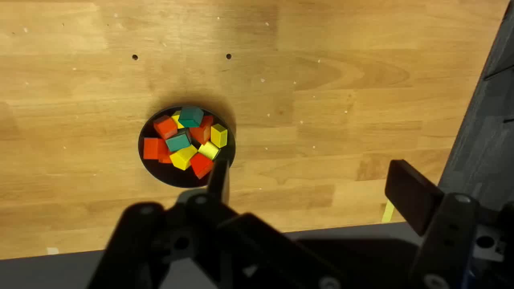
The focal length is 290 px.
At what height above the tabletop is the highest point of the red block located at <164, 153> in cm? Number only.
3.9
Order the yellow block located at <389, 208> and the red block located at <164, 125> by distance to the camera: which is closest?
red block
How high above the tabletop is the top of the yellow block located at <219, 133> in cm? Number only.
4.9
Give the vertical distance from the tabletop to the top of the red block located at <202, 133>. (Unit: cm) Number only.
4.4
